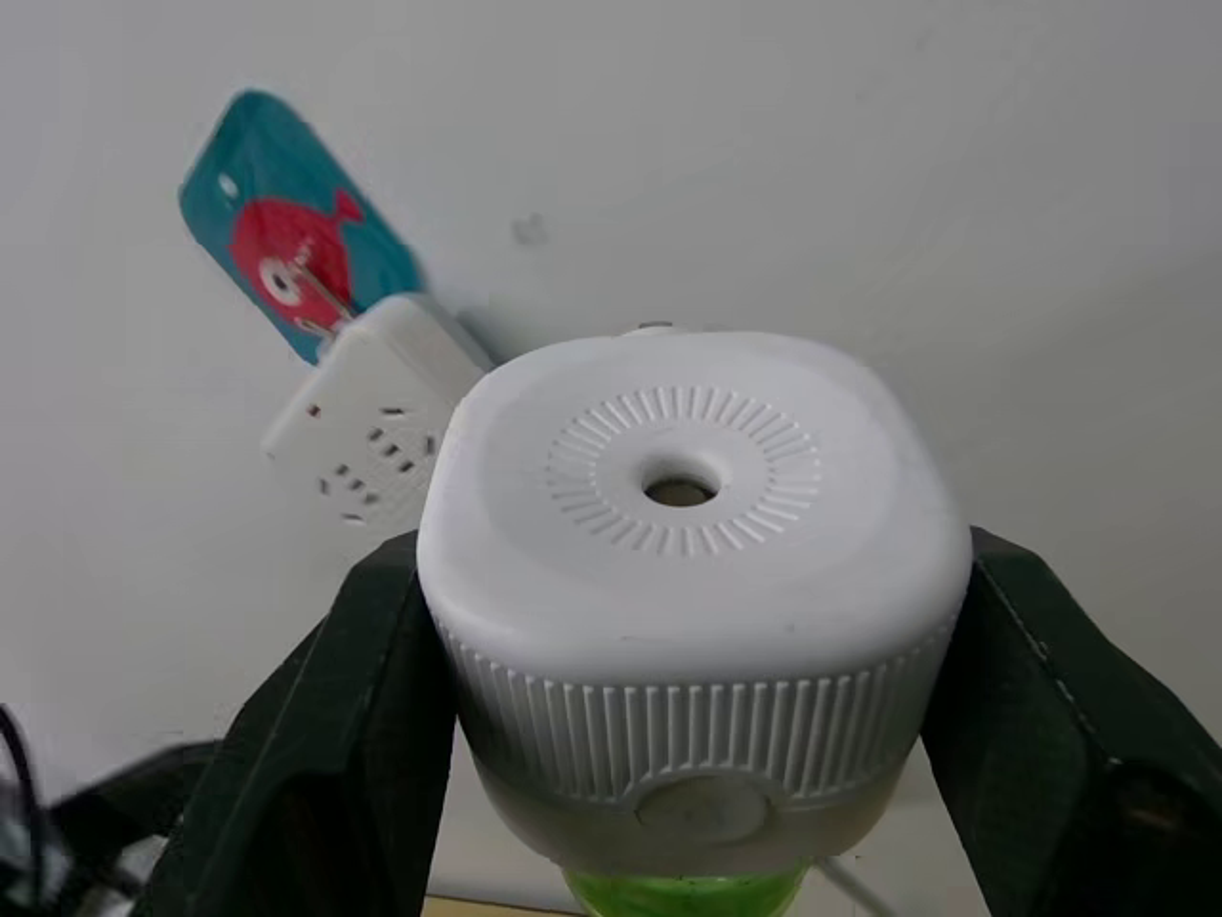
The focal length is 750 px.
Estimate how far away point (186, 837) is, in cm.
5.7
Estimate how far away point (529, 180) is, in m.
0.20
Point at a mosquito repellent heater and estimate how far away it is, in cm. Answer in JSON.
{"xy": [697, 554], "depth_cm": 7.1}
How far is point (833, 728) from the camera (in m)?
0.07
